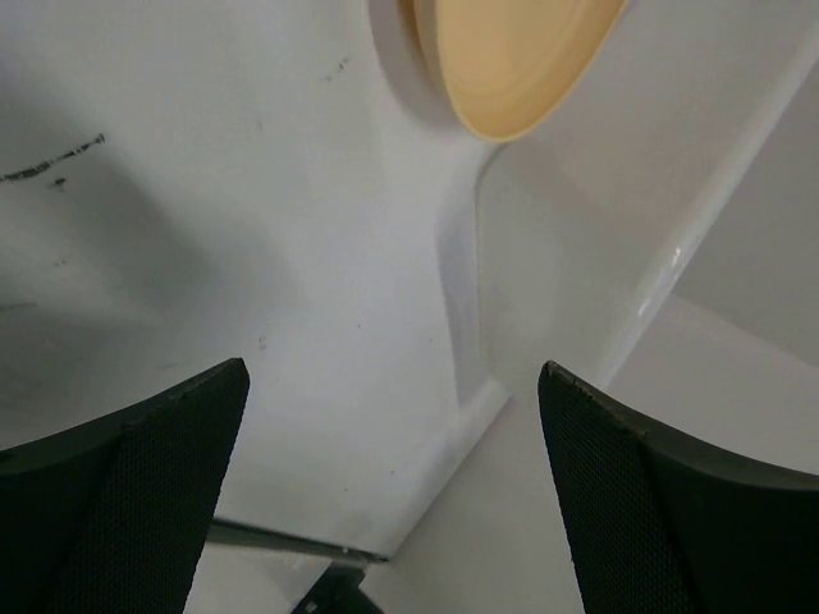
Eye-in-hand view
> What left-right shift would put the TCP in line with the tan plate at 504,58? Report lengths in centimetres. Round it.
5 cm right
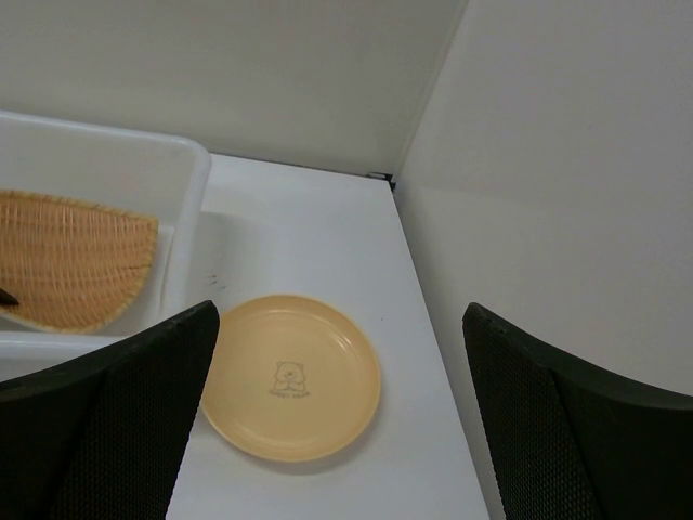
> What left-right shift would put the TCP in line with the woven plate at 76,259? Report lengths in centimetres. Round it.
30 cm left
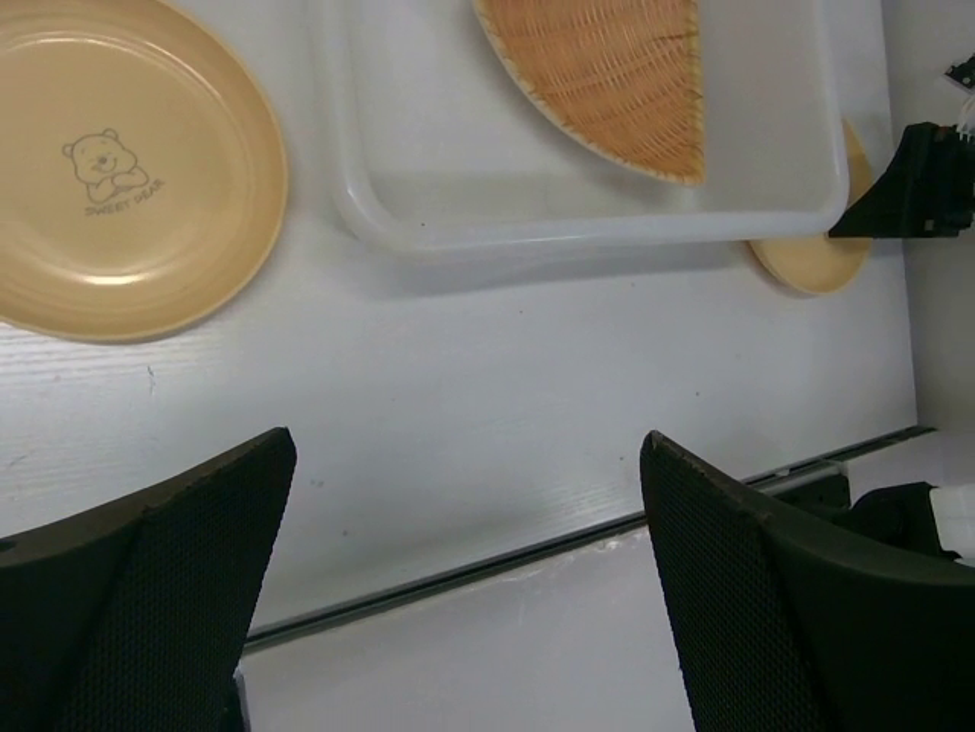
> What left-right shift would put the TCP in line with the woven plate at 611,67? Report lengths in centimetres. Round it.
10 cm right
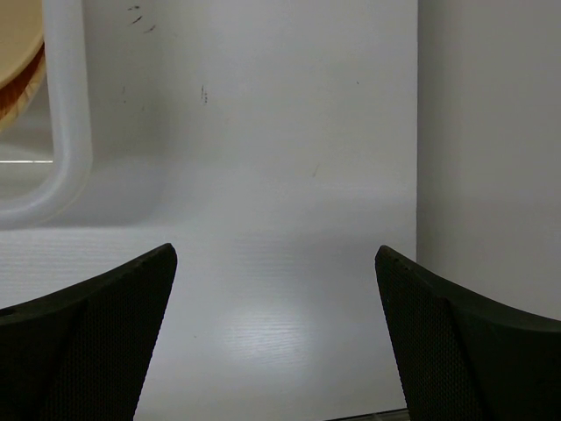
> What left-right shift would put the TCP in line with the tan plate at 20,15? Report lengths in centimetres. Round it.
19 cm left
